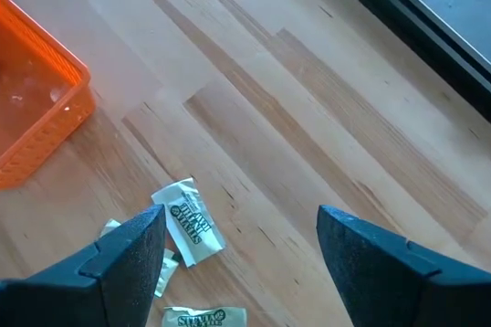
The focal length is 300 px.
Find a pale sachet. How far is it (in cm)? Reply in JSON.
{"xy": [193, 229], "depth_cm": 22.5}
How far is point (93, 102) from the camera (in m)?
0.22
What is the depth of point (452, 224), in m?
0.23
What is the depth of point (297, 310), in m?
0.22
